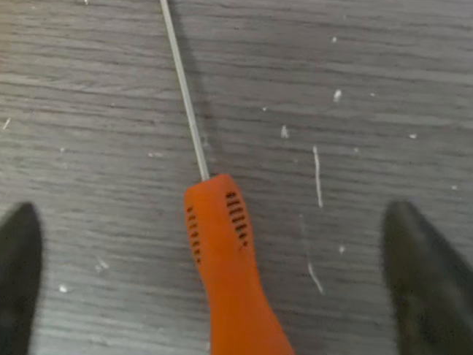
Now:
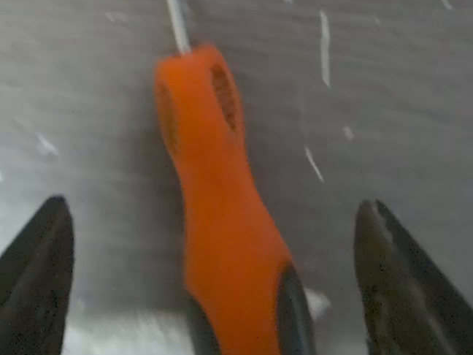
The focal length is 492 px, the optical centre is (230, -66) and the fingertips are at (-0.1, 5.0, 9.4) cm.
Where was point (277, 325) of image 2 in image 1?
out of view
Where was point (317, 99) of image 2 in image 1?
[314, 219]
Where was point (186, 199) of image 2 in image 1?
[209, 303]
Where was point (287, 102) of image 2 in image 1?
[290, 223]
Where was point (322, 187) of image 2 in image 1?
[322, 298]
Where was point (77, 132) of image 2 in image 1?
[125, 251]
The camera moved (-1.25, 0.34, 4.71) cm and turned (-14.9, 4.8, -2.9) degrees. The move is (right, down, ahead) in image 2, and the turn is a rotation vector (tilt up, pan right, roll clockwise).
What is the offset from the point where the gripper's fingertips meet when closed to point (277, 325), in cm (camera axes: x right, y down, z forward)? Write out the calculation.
Match in image 1: out of view, so can't triangulate
Estimated depth ≈ 9.3 cm
Right of the camera ≈ 0.9 cm
Down from the camera ≈ 6.9 cm
Offset = (right, down, depth) − fingertips = (0.9, 6.9, 9.3) − (-0.1, 5.0, 9.4) = (1.0, 1.9, -0.1) cm
Between the fingers? maybe
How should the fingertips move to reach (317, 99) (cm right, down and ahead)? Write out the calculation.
Match in image 1: (314, 219)
Lens distortion: small
Without the rotation = (314, 219) rotated by (14.9, -4.8, 2.9) degrees = (256, 68)
Shift in x = 256 − 317 = -61 px
Pixels from centre = 256 − 230 = 26 px
Depth = (focal length × move right − pixels from centre × move ahead) / shift = (492 × (-1.25) − 26 × 4.71) / (-61) = (-615 − 122.46) / (-61) = -737.46 / (-61) = 12.1 cm
Right of the camera ≈ 2.2 cm
Down from the camera ≈ 3.8 cm
Offset = (right, down, depth) − fingertips = (2.2, 3.8, 12.1) − (-0.1, 5.0, 9.4) = (2.3, -1.2, 2.7) cm
Between the fingers? no
